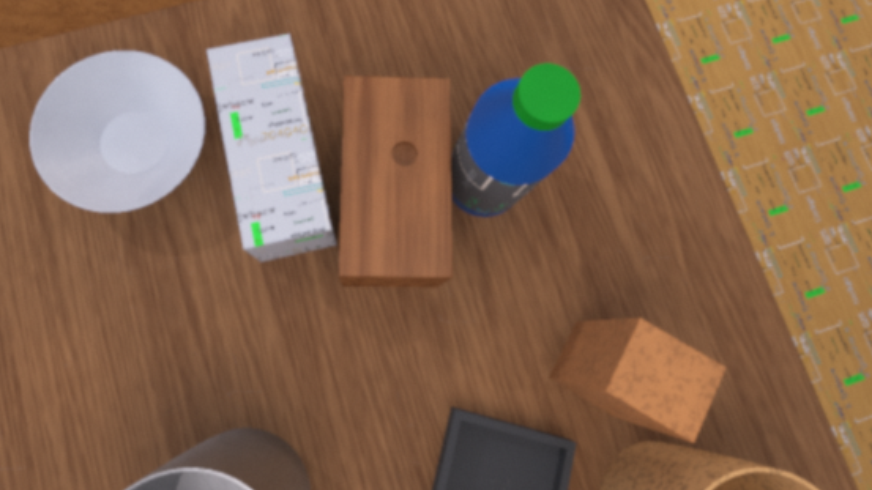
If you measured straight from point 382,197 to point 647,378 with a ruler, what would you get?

17.6 centimeters

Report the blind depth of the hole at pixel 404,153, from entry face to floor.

0.5 centimeters

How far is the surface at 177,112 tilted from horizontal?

41 degrees

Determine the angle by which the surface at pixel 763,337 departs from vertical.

90 degrees

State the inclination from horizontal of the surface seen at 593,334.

90 degrees

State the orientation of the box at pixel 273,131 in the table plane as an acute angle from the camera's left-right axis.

76 degrees

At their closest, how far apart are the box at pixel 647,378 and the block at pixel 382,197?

9.6 centimeters

